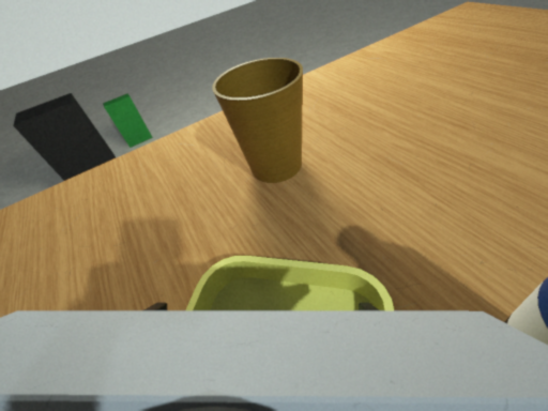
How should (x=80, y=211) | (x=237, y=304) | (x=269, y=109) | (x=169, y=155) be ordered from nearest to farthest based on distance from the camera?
(x=237, y=304)
(x=269, y=109)
(x=80, y=211)
(x=169, y=155)

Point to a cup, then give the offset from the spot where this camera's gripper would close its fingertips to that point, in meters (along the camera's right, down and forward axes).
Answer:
(265, 116), offset (-0.001, -0.141, 0.103)

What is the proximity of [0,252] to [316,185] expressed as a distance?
38.2cm

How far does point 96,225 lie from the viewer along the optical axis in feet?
1.149

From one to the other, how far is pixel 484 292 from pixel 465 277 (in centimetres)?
1.5

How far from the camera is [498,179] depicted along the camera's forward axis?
28.9 centimetres

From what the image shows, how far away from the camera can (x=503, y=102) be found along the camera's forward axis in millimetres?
373

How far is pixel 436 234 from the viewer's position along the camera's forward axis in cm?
25.9

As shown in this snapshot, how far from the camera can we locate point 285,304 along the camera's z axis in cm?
23.6

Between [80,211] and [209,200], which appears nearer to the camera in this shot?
[209,200]

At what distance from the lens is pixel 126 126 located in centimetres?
180.8

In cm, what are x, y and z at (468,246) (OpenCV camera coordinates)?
(16.4, 3.5, 24.6)

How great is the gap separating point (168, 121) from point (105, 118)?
2.072 ft

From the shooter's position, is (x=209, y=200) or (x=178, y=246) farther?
(x=209, y=200)

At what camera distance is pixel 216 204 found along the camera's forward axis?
0.337 meters

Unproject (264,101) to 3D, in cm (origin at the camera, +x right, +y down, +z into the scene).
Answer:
(-0.8, -9.2, 25.9)

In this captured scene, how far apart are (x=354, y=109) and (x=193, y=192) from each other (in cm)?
25.8

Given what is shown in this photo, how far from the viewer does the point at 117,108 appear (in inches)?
67.92
